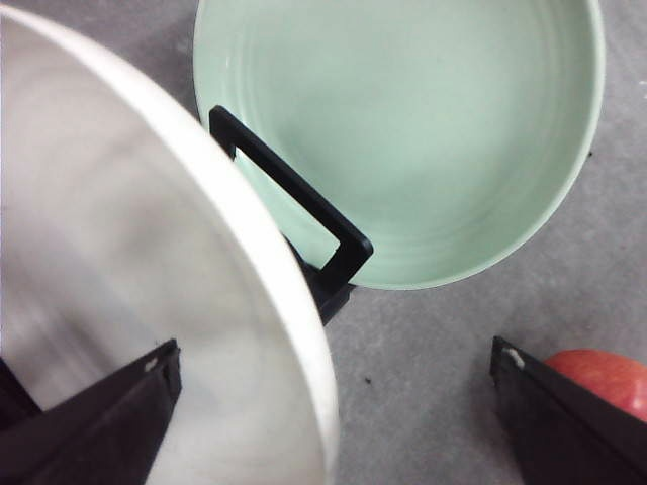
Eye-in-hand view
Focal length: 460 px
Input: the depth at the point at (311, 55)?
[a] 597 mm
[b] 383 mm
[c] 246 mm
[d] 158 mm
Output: [c]
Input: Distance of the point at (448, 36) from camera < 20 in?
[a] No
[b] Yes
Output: [b]
